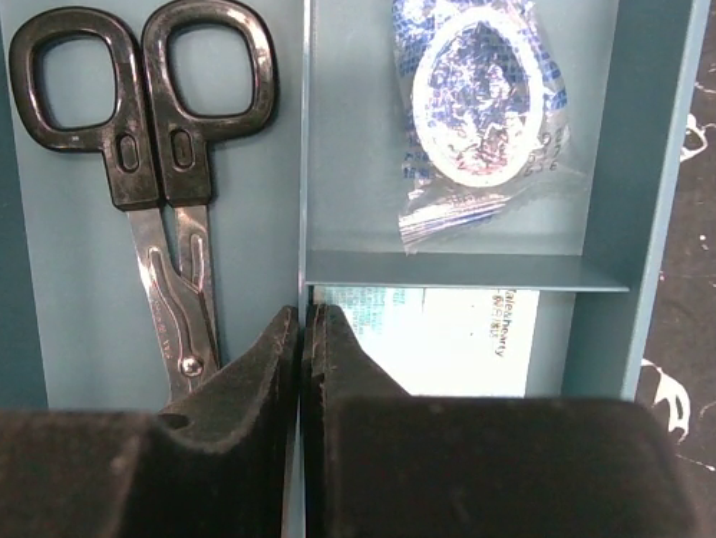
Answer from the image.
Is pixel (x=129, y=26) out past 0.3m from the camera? No.
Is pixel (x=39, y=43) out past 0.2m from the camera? No.
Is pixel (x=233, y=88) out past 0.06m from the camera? Yes.
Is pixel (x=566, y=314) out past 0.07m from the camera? Yes.
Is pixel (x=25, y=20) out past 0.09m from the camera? Yes.
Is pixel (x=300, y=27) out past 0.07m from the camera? Yes.
